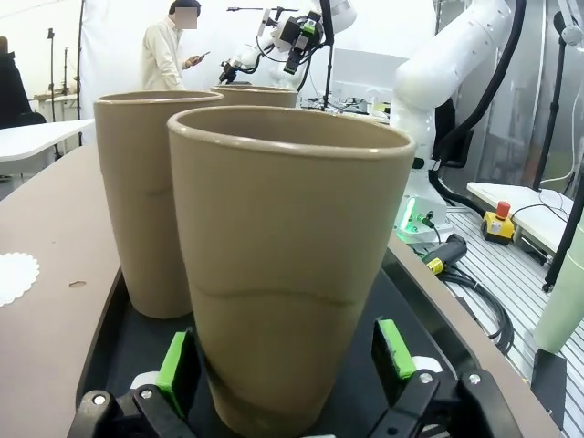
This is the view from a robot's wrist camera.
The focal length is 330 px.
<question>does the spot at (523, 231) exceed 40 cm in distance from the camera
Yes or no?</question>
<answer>Yes.</answer>
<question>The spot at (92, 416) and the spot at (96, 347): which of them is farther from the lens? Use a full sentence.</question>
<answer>Between the spot at (92, 416) and the spot at (96, 347), the more distant from the lens is the spot at (96, 347).</answer>
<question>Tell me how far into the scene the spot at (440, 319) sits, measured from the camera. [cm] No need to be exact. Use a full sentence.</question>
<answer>Seen from the camera, the spot at (440, 319) lies at a depth of 24 cm.</answer>
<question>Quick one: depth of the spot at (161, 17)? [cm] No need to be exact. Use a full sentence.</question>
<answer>By my estimate, the spot at (161, 17) is 225 cm from the camera.</answer>
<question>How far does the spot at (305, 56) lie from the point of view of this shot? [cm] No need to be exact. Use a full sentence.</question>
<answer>By my estimate, the spot at (305, 56) is 67 cm from the camera.</answer>
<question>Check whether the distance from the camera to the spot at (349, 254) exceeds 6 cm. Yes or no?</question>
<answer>Yes.</answer>
